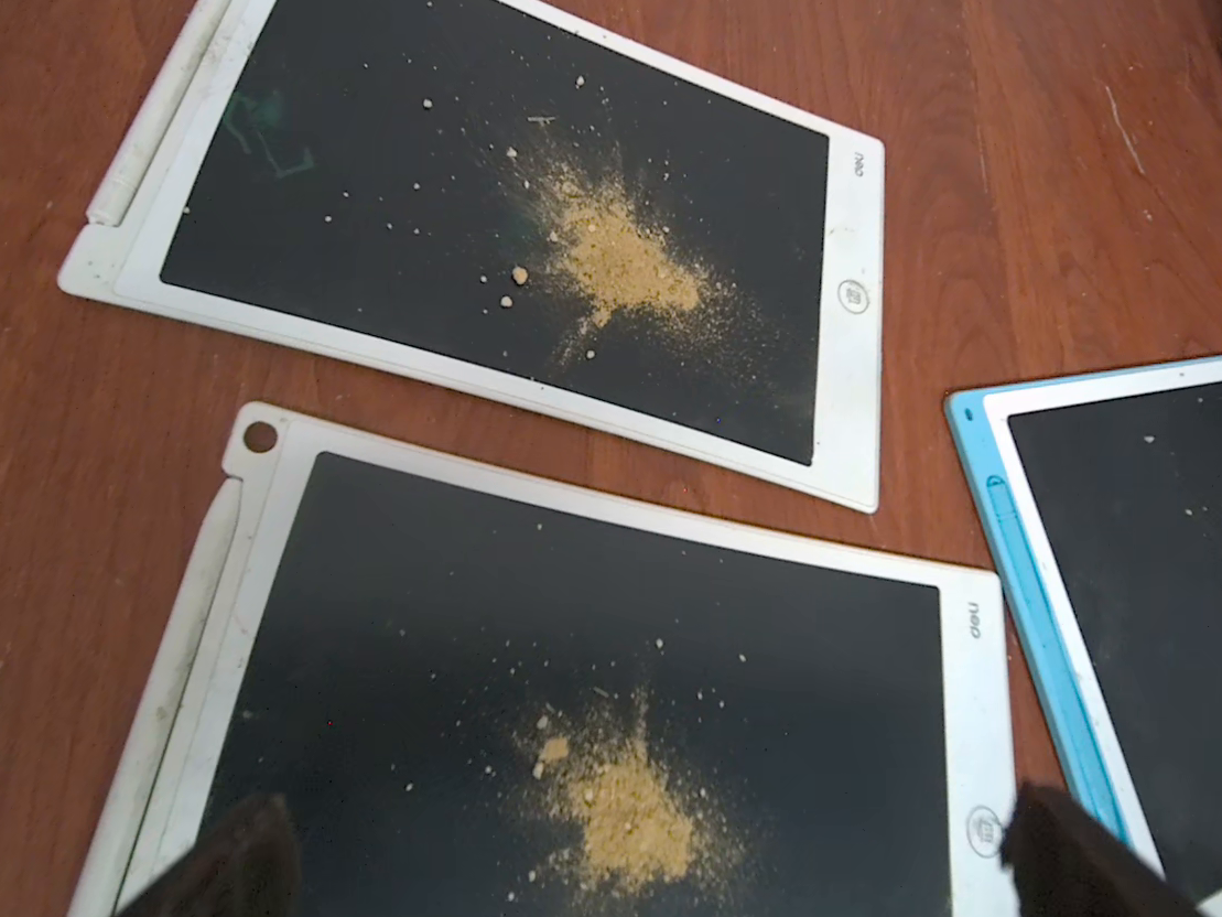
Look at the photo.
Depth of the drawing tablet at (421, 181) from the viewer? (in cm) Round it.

24 cm.

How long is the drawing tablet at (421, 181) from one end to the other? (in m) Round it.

0.25 m.

